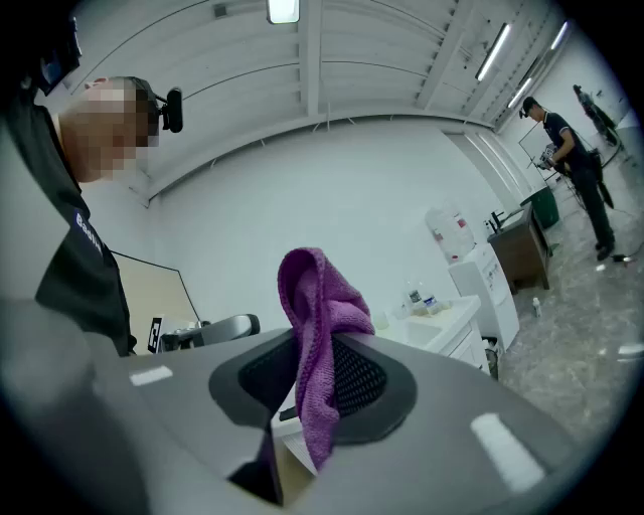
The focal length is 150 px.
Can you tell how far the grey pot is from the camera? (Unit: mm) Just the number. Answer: no grey pot in this image
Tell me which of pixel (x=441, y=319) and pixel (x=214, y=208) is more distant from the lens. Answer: pixel (x=214, y=208)
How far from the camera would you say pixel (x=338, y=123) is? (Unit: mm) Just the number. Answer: 1596
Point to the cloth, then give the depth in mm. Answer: (x=318, y=302), 80 millimeters
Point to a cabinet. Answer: (x=454, y=323)
